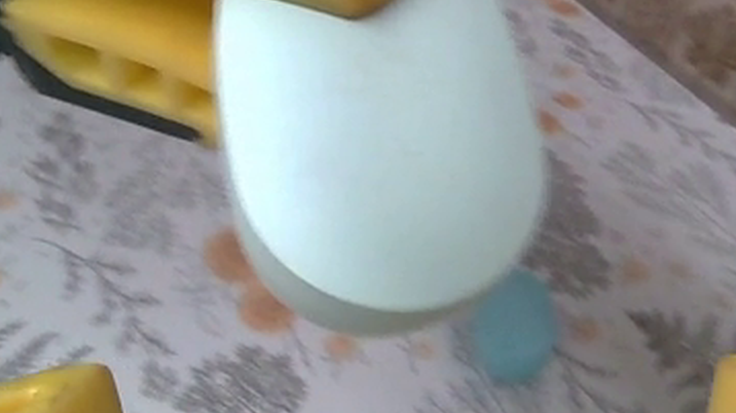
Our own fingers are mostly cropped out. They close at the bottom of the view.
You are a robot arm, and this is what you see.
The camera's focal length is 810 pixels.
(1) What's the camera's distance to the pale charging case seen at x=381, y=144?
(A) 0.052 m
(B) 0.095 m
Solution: B
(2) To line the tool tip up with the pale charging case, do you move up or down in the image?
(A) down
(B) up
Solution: B
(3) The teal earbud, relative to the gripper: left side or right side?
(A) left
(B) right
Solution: B
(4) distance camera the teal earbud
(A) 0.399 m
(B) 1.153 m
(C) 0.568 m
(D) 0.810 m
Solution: A
